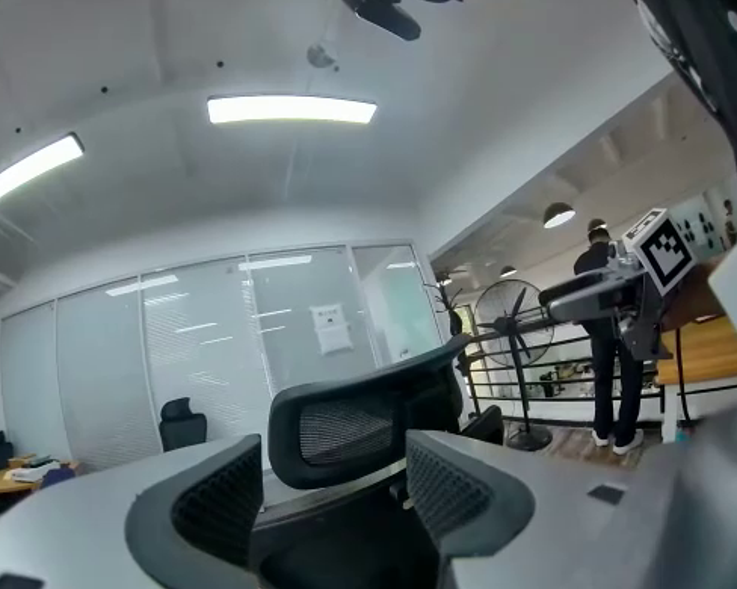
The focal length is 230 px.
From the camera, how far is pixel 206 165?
2.082m

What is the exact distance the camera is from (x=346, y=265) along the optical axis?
2512 mm

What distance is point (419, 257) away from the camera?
3.006m

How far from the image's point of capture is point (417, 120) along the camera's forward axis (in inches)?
93.88

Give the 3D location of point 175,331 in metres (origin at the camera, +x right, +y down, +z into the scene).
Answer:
(-1.681, 0.290, 1.558)

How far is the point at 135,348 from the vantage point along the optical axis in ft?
4.381

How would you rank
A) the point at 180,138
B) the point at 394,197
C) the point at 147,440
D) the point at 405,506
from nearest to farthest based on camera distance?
the point at 405,506 → the point at 147,440 → the point at 180,138 → the point at 394,197

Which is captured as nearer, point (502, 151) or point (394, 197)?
point (502, 151)

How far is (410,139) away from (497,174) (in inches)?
46.55

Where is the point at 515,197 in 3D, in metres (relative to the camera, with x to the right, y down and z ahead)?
(1.434, -0.960, 2.006)

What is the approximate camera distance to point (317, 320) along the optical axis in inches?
85.29

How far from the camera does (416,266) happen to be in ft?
9.856

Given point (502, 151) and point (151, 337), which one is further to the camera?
point (502, 151)

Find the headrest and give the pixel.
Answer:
(364,420)

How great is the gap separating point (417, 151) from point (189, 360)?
3.563m

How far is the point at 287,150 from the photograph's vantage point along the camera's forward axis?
240.7 cm

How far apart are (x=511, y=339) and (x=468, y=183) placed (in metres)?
1.705

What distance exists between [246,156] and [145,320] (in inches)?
82.58
